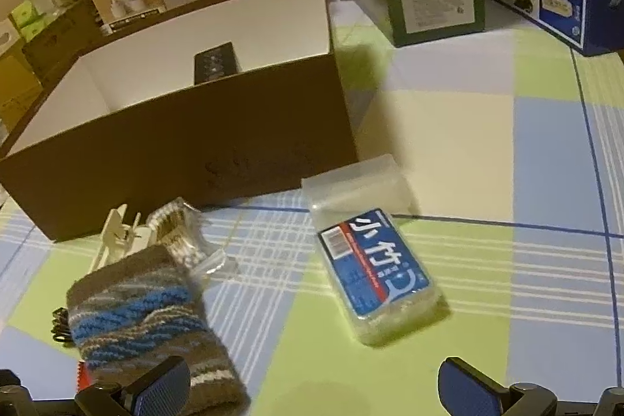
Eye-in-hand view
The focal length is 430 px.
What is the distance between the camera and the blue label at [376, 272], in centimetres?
Its depth is about 26.5 cm.
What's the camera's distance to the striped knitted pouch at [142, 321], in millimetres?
About 281 mm.
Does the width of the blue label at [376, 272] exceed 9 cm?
no
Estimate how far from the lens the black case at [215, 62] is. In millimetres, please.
391 mm.
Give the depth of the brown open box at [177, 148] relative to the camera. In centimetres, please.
That's 32.9 cm.
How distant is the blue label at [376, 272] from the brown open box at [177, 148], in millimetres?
roughly 189 mm
